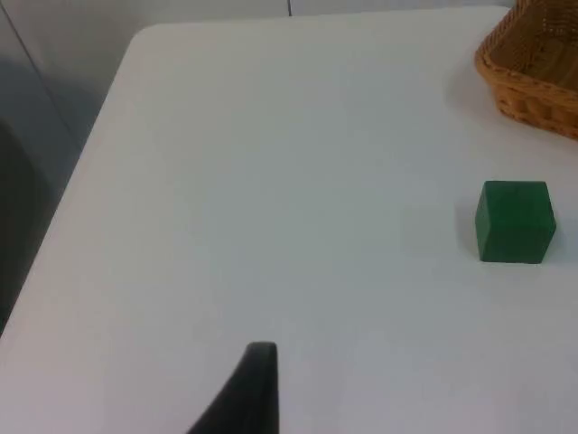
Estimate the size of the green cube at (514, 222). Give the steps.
Real size ≈ 6.7 cm
Endpoints: (514, 262), (516, 181)
Size in the image = √((516 − 514)² + (262 − 181)²) = 81 px
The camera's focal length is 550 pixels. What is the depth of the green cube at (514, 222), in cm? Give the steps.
Depth = focal length × real size ÷ size in the image = 550 × 6.7 ÷ 81 = 45.5 cm
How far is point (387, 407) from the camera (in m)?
0.400
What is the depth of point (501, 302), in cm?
44.5
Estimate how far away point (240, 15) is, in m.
0.748
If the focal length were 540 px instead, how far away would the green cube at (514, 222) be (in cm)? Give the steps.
Depth = focal length × real size ÷ size in the image = 540 × 6.7 ÷ 81 = 44.7 cm
